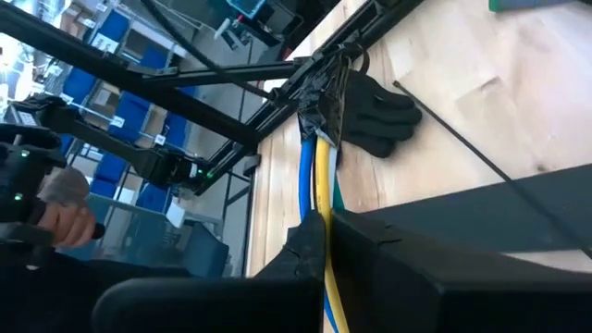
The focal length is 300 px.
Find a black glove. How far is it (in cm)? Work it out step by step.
Location: (381, 112)
Endpoints: (358, 145), (387, 91)
Span in pixels = √((387 - 358)² + (145 - 91)²) = 61 px
Real span ≈ 7.0 cm
Distance from the camera = focal length · real span / span in pixels = 300 · 7.0 / 61 = 34.4 cm
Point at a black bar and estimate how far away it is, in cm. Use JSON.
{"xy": [35, 32], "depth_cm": 41.4}
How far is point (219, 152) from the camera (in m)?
0.722
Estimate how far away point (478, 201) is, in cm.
23.1
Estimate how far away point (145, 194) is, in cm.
317.5
